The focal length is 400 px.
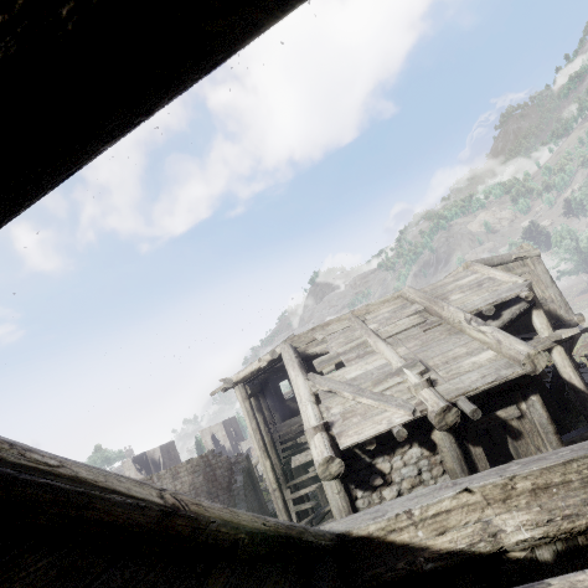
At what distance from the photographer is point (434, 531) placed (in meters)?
4.37

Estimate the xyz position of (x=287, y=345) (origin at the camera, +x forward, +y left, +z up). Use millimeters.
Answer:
(13617, 249, -1842)

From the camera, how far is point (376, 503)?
812 centimetres

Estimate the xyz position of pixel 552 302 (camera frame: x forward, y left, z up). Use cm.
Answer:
(1394, -893, -36)

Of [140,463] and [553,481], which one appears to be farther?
[140,463]

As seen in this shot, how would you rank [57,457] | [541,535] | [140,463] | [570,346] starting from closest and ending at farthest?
[57,457] → [541,535] → [570,346] → [140,463]

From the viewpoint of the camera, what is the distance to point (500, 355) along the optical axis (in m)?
8.88

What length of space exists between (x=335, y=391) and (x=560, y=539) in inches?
230

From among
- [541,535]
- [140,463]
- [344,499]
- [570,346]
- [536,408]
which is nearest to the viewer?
[541,535]

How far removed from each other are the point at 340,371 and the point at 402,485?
345cm

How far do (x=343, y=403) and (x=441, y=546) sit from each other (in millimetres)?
5092

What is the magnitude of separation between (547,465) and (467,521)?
108 centimetres

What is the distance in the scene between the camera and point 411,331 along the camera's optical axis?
11.5m

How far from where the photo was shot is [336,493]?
26.4 feet

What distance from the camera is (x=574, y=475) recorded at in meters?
4.24

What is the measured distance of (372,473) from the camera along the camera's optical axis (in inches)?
326

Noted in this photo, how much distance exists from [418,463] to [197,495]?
28.3 m

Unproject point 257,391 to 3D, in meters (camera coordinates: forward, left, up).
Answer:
(15.87, 1.51, -4.04)

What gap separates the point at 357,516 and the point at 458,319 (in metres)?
7.09

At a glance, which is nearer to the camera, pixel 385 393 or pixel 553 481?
pixel 553 481

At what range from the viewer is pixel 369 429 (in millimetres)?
8140

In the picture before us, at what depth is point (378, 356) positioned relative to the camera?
10.8 metres

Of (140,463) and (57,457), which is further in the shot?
(140,463)
